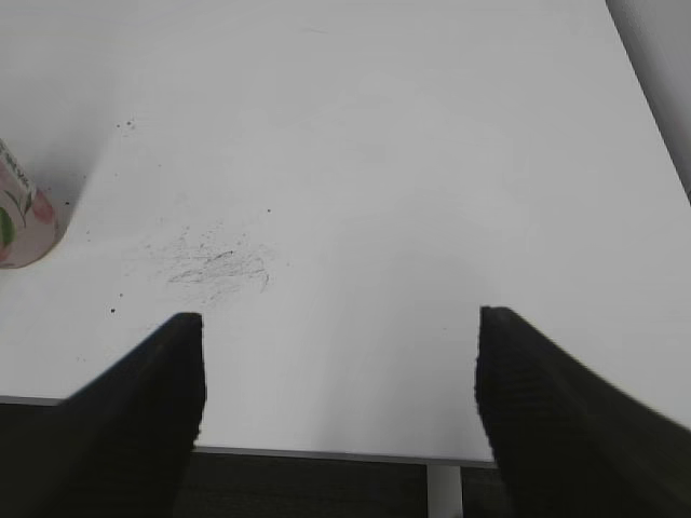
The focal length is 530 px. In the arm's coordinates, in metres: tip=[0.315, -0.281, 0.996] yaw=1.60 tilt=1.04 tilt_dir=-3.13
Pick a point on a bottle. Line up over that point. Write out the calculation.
Bottle: pixel (27, 213)
Spot straight below the gripper: (324, 508)
Offset right in the picture ≈ -0.206 m
Offset up in the picture ≈ 0.181 m
Picture right, in the arm's axes = (cos(yaw), sin(yaw)) = (cos(1.60), sin(1.60)) = (-0.029, 1.000)
Picture up, in the arm's axes = (-sin(yaw), cos(yaw)) = (-1.000, -0.029)
Move = offset right * picture right + offset up * picture up = -0.206 * (-0.029, 1.000) + 0.181 * (-1.000, -0.029) = (-0.175, -0.211) m
New position = tip + move = (0.315, -0.281) + (-0.175, -0.211) = (0.140, -0.492) m
Length of the move = sqrt((-0.175)^2 + (-0.211)^2) = 0.274 m
Lined up before moving (within 0.02 m)? 0.274 >= 0.02, so no
